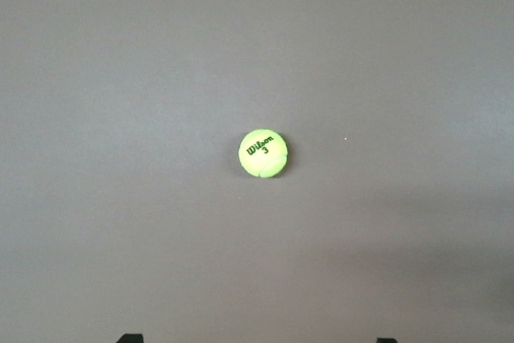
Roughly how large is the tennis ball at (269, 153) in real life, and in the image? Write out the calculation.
Real size ≈ 6.8 cm
Endpoints: (238, 153), (287, 153)
Size in the image = 287 - 238 = 49 px
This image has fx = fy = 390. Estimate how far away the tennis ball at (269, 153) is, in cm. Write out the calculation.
Depth = focal length * real size / size in the image = 390 * 6.8 / 49 = 54.1 cm
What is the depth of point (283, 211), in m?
0.607
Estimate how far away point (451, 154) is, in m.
0.583
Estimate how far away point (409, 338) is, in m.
0.625
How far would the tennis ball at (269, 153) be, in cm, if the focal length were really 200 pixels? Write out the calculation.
Depth = focal length * real size / size in the image = 200 * 6.8 / 49 = 27.8 cm
